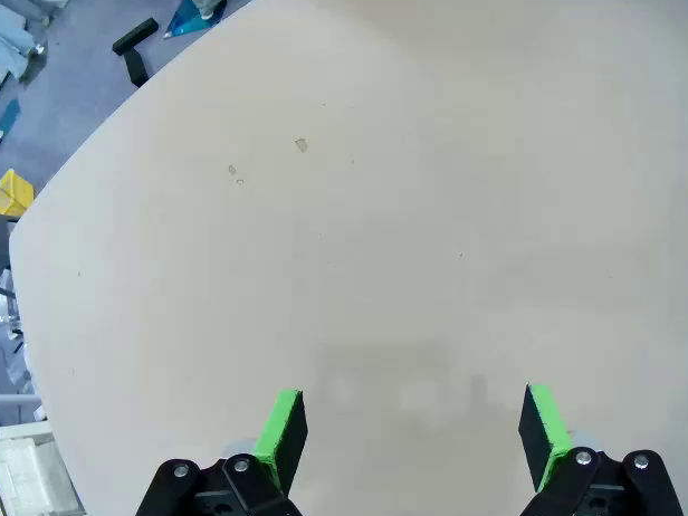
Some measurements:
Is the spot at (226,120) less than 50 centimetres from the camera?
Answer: Yes
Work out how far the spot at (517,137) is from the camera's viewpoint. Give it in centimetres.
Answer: Around 24.6 centimetres
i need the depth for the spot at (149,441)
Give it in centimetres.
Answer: Around 28.1 centimetres
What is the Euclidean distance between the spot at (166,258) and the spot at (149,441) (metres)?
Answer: Around 0.153 metres
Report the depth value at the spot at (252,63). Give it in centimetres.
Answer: Around 31.8 centimetres
